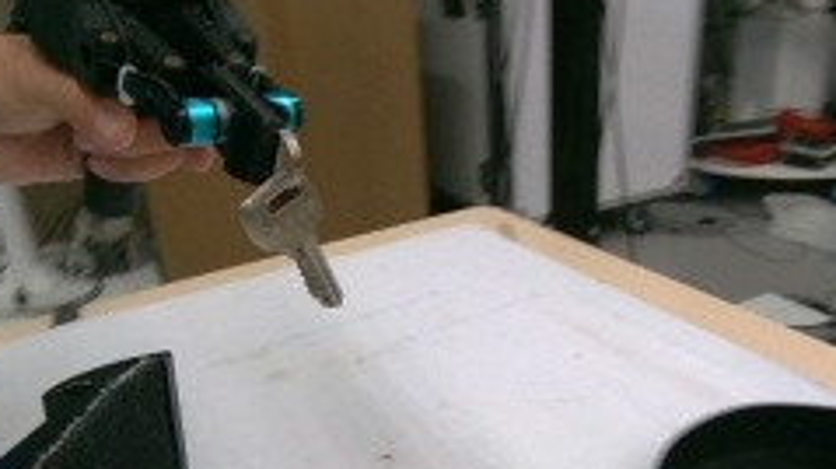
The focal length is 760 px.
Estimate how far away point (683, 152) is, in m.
2.555
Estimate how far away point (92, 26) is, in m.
0.252
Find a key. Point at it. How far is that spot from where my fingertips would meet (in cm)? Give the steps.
Where the fingertips would meet: at (524, 393), depth ≈ 11.2 cm
Key: at (292, 225), depth ≈ 24.4 cm
Ahead = object depth - fingertip depth = 24.4 - 11.2 = 13.2 cm
Right of the fingertips ≈ -6.4 cm
Down from the fingertips ≈ -4.6 cm
Straight-line distance = sqrt(ahead^2 + right^2 + down^2) = sqrt(13.2^2 + (-6.4)^2 + (-4.6)^2) = 15.4 cm
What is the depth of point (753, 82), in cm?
295.7
